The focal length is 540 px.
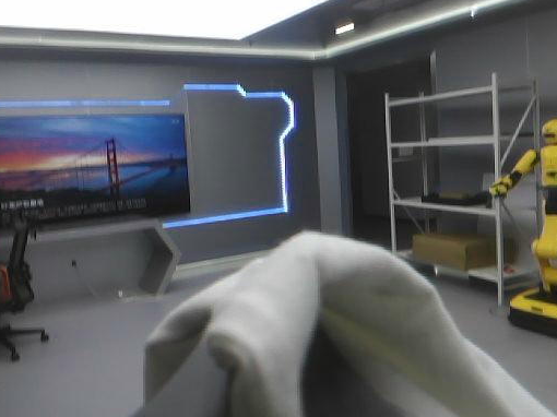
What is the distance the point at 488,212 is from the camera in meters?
4.467

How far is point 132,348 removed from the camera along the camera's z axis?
3641 mm

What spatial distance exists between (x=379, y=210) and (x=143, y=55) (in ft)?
10.703

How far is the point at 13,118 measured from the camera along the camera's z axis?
15.717 ft

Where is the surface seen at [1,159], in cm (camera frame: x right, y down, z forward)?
(-244.8, -43.2, 473.5)

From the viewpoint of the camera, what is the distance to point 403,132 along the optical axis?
6082mm

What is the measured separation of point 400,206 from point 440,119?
1064 millimetres

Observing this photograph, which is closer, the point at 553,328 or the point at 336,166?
the point at 553,328

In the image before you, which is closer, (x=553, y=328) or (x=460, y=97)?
(x=553, y=328)

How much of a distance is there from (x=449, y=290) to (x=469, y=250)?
399 millimetres

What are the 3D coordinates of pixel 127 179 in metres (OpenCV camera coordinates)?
(-1.512, -0.290, 5.354)

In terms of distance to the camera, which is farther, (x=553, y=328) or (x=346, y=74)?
(x=346, y=74)

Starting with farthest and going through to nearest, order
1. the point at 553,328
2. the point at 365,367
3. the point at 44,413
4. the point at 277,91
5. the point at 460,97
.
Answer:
the point at 277,91 > the point at 460,97 > the point at 553,328 > the point at 44,413 > the point at 365,367

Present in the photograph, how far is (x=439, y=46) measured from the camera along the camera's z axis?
5.696 meters

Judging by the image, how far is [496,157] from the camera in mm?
4522

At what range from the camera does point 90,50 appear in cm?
510.7

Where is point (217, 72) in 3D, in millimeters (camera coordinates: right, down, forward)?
(-693, -1559, 6109)

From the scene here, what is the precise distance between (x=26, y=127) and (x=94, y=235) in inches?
45.30

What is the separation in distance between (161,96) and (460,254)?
3395 millimetres

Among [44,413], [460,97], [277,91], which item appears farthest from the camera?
[277,91]

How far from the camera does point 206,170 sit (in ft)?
19.574

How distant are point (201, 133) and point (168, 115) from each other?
461 millimetres

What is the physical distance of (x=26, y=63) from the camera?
16.361 ft
